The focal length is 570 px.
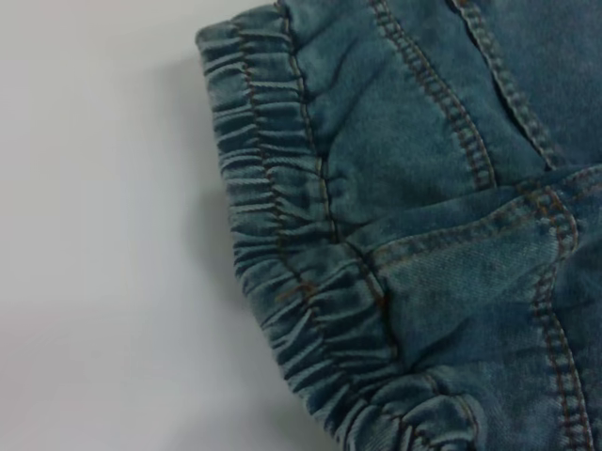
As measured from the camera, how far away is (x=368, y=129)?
26.0cm

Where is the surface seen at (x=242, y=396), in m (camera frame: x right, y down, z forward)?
(-0.021, 0.067, 0.226)

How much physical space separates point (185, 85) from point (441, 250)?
14.4 centimetres

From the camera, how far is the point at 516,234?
0.777ft

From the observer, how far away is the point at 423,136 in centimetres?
26.0

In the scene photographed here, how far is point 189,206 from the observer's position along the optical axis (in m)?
0.256

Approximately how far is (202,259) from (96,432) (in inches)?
3.08

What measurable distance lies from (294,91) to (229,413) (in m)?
0.143

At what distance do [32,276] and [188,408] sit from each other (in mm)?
87

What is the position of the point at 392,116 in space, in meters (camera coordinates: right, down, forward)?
(0.045, -0.051, 0.263)

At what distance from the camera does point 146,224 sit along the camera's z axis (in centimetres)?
25.2

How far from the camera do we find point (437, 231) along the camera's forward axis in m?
0.239

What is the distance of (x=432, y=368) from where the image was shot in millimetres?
225

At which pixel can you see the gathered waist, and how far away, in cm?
(301, 244), 24.1 cm

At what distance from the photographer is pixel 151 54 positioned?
28.5 centimetres
